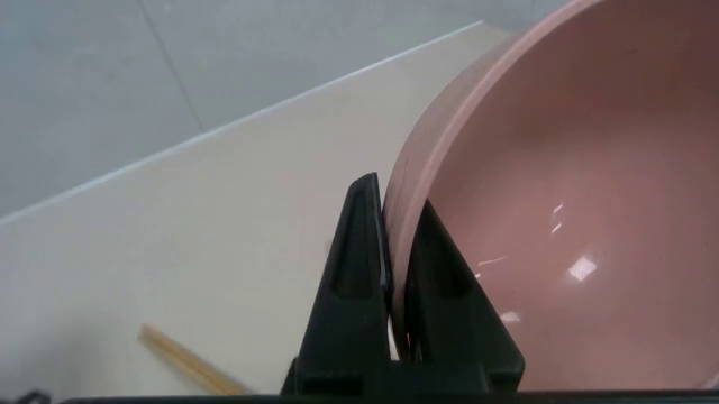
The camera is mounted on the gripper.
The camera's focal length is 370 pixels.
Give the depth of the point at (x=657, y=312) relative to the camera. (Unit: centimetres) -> Depth: 15.0 centimetres.
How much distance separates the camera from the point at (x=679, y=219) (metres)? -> I'd estimate 0.149 metres.
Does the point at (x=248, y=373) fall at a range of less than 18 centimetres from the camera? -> no
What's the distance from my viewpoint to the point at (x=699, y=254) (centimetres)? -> Roughly 14.7 centimetres.
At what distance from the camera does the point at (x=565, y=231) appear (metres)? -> Estimated at 0.159 metres.
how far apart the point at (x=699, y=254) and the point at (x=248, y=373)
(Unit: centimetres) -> The distance is about 31.8 centimetres.
